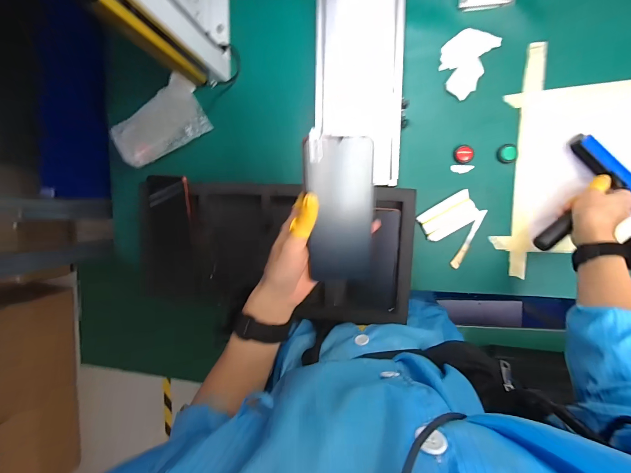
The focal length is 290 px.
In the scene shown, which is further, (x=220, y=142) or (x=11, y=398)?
(x=11, y=398)

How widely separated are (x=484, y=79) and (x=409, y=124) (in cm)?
13.2

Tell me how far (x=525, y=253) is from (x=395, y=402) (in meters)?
0.42

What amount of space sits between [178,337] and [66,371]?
0.98 meters

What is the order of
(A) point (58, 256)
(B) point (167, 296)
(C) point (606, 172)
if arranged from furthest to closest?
(A) point (58, 256) > (B) point (167, 296) > (C) point (606, 172)

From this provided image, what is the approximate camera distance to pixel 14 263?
1072 mm

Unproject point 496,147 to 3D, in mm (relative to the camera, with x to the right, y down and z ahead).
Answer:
(303, -148, 492)

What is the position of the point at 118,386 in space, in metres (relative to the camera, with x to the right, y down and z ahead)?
(-1.034, 0.787, 1.539)

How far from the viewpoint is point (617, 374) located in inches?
11.09

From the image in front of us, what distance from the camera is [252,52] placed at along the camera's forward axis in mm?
552

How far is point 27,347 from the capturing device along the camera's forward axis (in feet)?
3.91

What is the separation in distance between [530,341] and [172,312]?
890mm

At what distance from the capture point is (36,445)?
128.2cm

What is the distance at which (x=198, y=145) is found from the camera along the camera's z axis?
22.81 inches

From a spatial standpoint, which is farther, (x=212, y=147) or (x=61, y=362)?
(x=61, y=362)

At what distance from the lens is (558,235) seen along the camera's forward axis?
1.471ft

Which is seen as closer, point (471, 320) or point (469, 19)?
point (469, 19)

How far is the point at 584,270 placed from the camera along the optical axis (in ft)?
1.27

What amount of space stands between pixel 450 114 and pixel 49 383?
1.84 meters

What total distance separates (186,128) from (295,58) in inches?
9.77

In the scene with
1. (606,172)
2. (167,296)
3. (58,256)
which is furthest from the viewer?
(58,256)

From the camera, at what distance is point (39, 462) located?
130.1 cm

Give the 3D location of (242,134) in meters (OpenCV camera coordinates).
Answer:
(-0.146, -0.205, 0.588)
